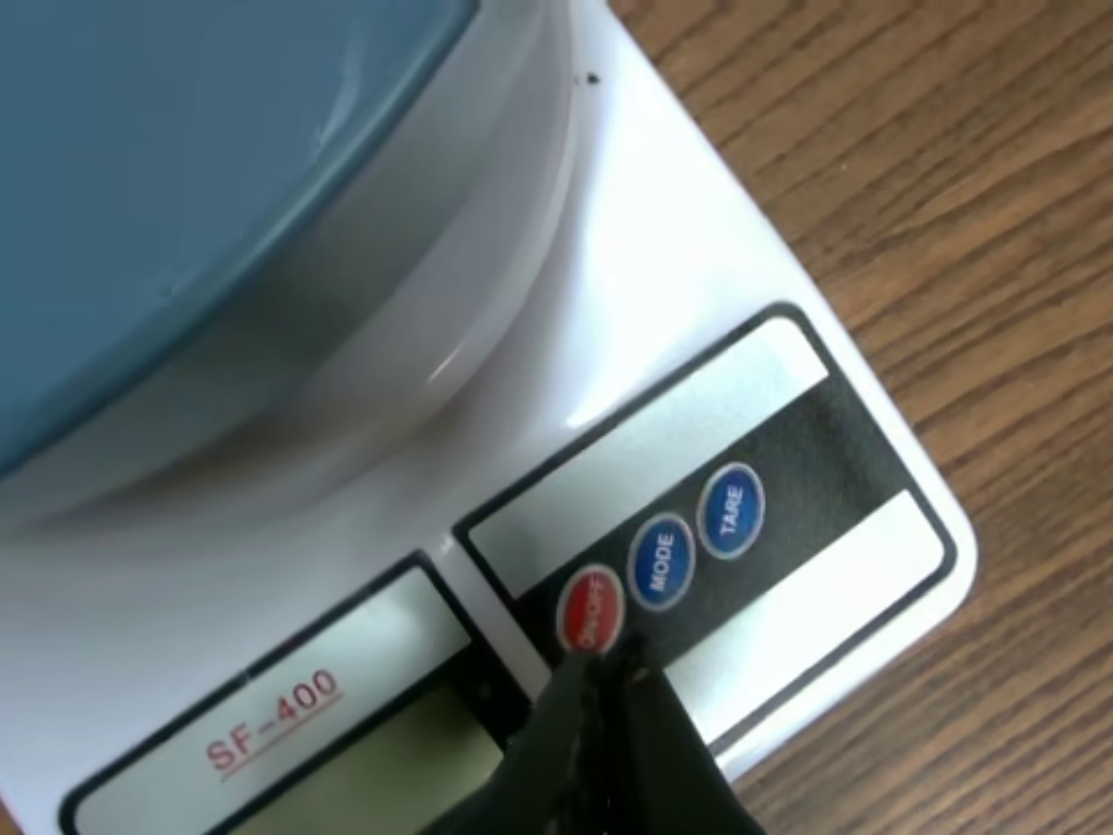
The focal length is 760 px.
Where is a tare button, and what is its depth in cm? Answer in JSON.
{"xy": [733, 499], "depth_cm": 12.5}
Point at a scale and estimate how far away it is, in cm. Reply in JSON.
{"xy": [242, 641], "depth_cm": 11.7}
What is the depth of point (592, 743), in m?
0.074
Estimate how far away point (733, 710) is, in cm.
12.5
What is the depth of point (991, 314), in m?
0.151
